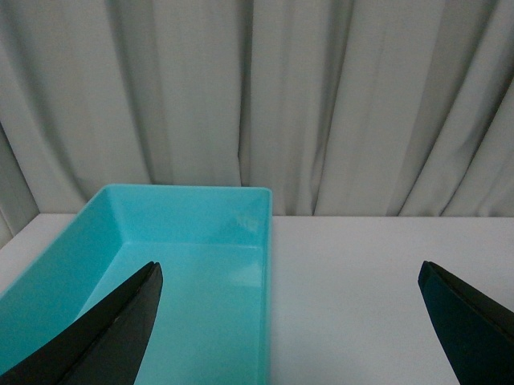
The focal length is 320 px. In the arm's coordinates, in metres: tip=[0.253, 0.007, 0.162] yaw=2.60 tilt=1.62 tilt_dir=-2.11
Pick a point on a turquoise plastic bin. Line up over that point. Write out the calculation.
Turquoise plastic bin: pixel (201, 305)
Spot straight below the gripper: below the image
Error right in the image ≈ -0.072 m
Error up in the image ≈ 0.213 m
Image right, in the arm's axes = (cos(yaw), sin(yaw)) = (cos(2.60), sin(2.60)) = (-0.857, 0.516)
Image up, in the arm's axes = (-sin(yaw), cos(yaw)) = (-0.516, -0.857)
Move = error right × image right + error up × image up = -0.072 × (-0.857, 0.516) + 0.213 × (-0.516, -0.857) = (-0.048, -0.220) m
New position = tip + move = (0.253, 0.007) + (-0.048, -0.220) = (0.205, -0.213) m
Length of the move = √((-0.048)² + (-0.220)²) = 0.225 m
Lined up already (within 0.02 m)? 0.225 ≥ 0.02, so no
